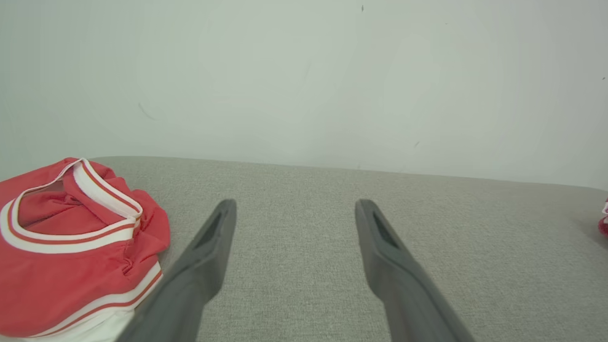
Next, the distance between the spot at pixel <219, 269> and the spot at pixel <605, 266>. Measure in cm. 46.6 cm
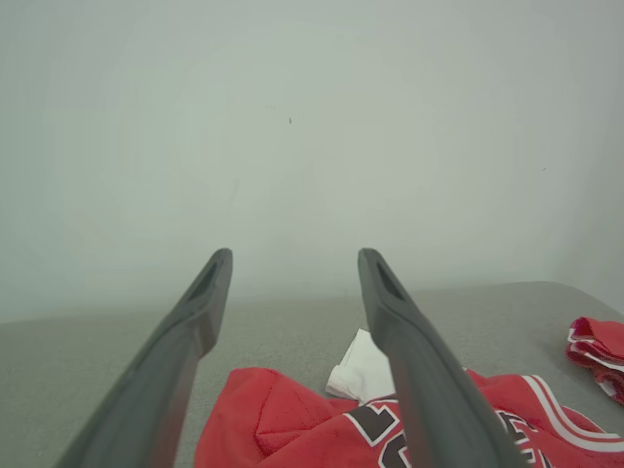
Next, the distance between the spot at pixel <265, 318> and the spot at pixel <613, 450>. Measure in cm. 36.0 cm
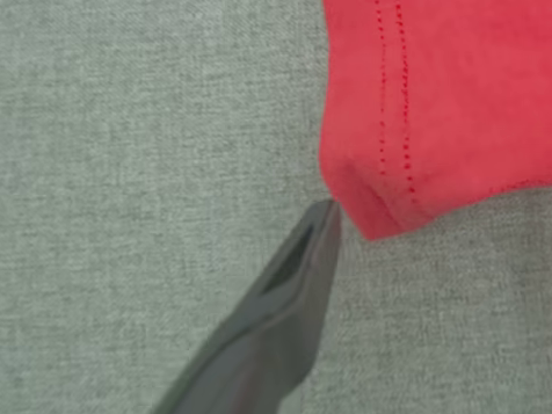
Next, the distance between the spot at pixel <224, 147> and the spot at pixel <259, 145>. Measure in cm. 0.8 cm
